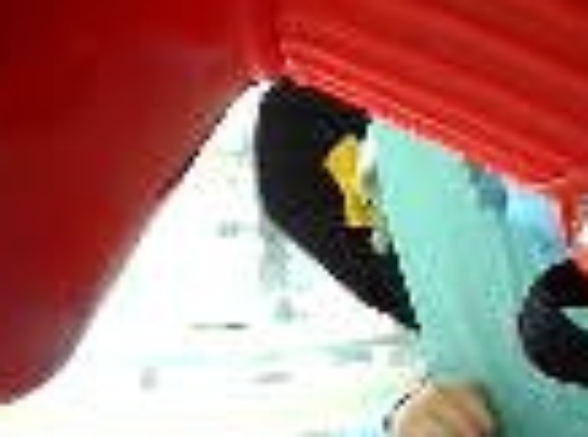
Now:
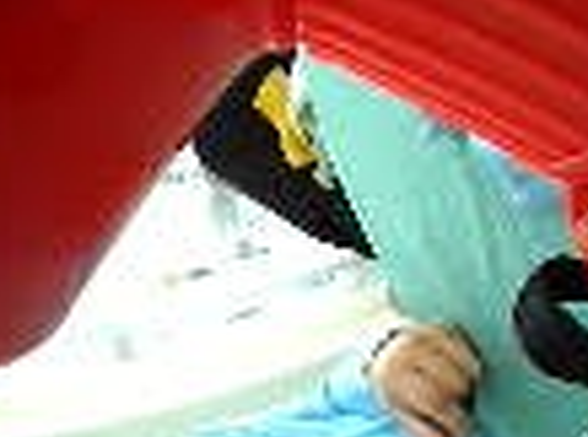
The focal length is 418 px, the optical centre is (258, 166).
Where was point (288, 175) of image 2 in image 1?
[345, 239]
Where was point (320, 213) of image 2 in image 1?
[372, 279]
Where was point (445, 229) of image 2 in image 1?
[479, 291]
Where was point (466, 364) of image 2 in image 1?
[481, 418]
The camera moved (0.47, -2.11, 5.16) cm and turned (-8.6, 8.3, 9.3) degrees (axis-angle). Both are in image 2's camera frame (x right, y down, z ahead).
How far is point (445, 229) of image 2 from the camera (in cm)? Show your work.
Same point in image 1: (479, 291)
Lens distortion: too large to triangulate
Depth by eye: about 31.3 cm
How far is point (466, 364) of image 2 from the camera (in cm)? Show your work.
Same point in image 1: (481, 418)
Lens distortion: too large to triangulate
Depth by eye: about 27.9 cm
